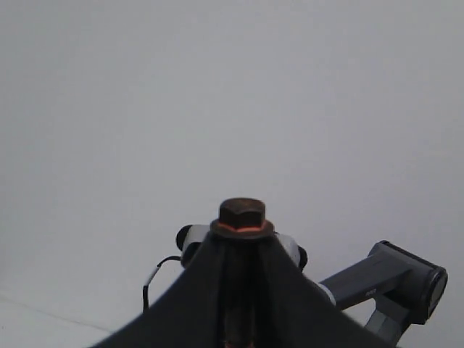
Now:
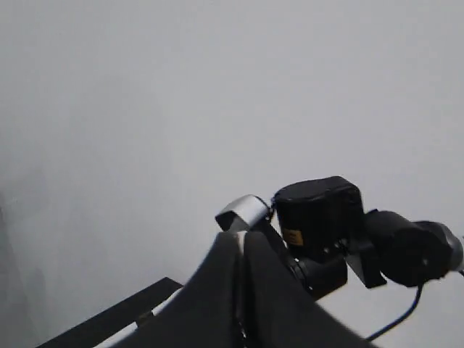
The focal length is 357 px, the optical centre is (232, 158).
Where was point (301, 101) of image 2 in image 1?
[144, 79]
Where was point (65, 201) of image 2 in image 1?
out of view
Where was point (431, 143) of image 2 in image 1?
[263, 136]
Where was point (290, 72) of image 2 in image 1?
[133, 44]
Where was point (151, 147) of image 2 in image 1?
out of view
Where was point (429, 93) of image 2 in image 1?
[265, 88]
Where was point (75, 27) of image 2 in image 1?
out of view
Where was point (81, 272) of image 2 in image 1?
out of view
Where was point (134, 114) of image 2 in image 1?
out of view
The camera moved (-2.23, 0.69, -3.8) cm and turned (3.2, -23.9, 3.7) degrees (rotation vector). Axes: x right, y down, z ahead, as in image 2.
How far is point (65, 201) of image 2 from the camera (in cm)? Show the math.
Match in image 1: out of view, so can't triangulate
Depth ≈ 97.0 cm
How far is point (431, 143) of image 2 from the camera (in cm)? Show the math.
Match in image 1: (263, 136)
Lens distortion: small
Without the rotation = (263, 136) rotated by (-3.2, 23.9, -3.7) degrees = (427, 147)
Shift in x = 427 - 431 = -4 px, too small to triangulate
Depth ≈ 52.2 cm
